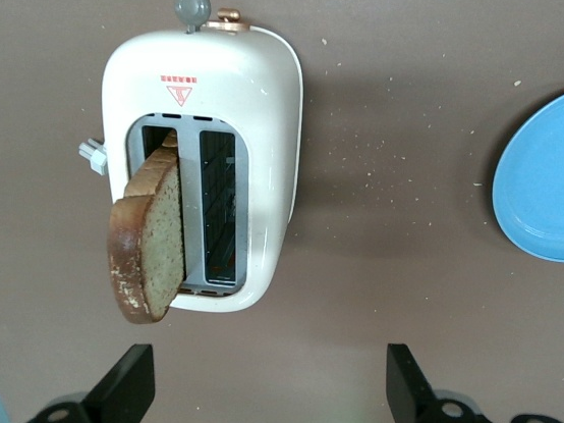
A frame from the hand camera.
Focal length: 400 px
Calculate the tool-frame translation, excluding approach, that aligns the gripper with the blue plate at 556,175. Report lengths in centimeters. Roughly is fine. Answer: 29 centimeters to the right, then 7 centimeters up.
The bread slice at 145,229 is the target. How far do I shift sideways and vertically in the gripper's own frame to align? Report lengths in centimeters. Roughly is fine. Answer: 8 centimeters to the left, then 4 centimeters up.
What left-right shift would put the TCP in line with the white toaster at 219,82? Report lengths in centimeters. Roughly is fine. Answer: 4 centimeters to the left.
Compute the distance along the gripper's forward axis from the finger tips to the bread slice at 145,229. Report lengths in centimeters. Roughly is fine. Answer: 7 centimeters.
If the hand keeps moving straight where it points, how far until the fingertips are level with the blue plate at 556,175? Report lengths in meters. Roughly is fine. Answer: 0.26 meters.
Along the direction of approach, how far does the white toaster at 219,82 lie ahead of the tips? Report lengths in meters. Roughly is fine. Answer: 0.10 meters.
